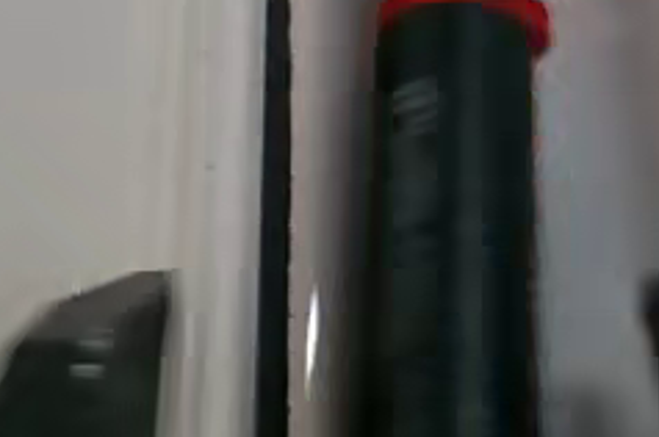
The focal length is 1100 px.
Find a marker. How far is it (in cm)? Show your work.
Position in the image: (449, 253)
Edge pixels: (361, 346), (536, 348)
Size in the image = √((536 − 361)² + (348 − 346)²) = 175 px
Physical size ≈ 1.6 cm
Depth = focal length × physical size / size in the image = 1100 × 1.6 / 175 = 10.1 cm
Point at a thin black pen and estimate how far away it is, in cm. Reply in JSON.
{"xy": [269, 253], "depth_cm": 11.7}
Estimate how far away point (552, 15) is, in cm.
12.9
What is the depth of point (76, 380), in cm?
8.7
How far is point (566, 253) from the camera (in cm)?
11.6
